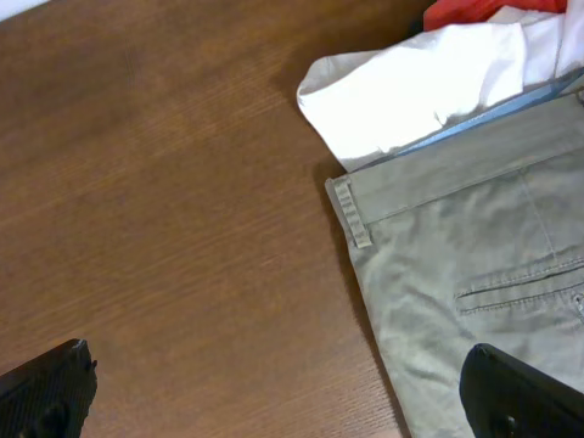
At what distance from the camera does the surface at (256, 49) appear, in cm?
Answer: 30.9 centimeters
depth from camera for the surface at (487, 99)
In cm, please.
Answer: 28.1 centimeters
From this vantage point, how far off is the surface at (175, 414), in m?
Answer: 0.286 meters
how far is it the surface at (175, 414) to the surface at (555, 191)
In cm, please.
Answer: 31.2 centimeters
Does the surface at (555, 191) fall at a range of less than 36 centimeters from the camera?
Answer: yes
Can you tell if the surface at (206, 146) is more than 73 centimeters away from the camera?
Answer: no
